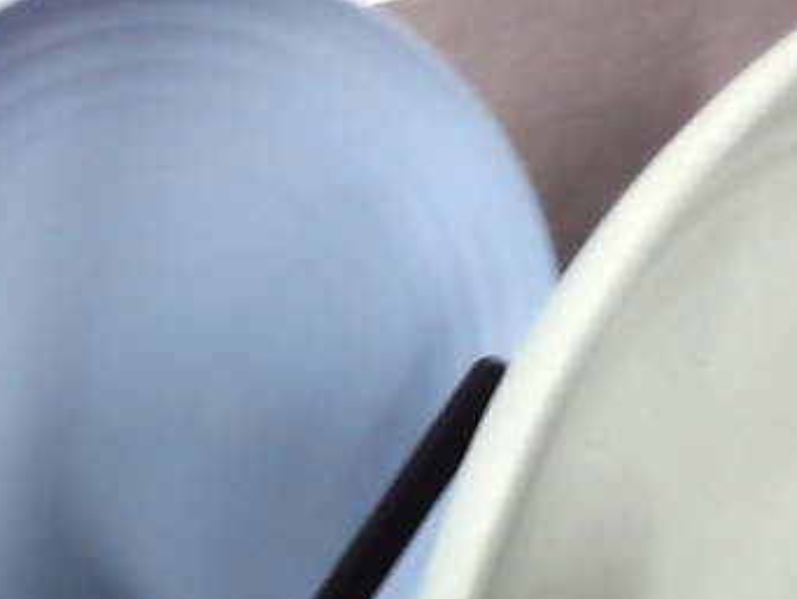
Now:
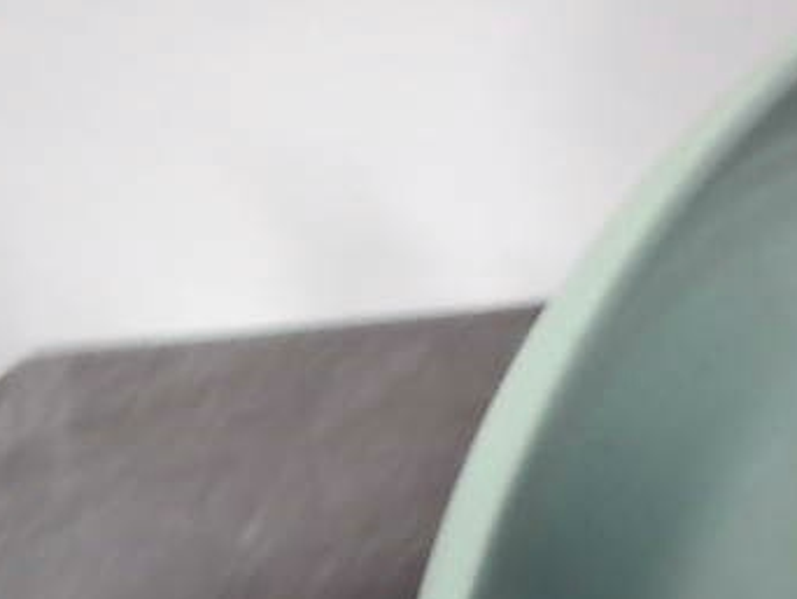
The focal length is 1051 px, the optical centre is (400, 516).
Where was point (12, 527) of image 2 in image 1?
out of view
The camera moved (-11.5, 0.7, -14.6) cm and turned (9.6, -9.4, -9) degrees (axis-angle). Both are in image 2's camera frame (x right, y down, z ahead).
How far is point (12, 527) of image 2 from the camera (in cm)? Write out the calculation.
Same point in image 1: out of view, so can't triangulate
Estimated depth ~ 84.5 cm
